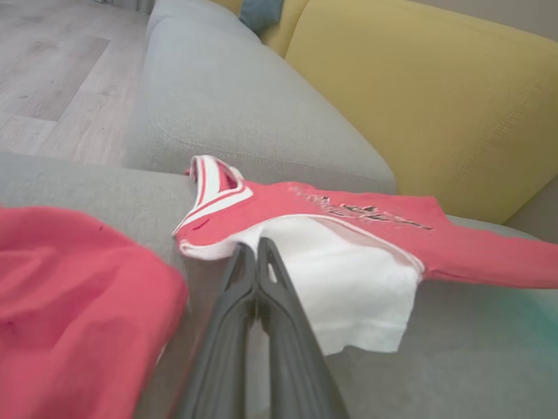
Prompt: At which pixel can you see a yellow backrest, and how far away, in centimetres?
Response: (434, 105), 66 cm

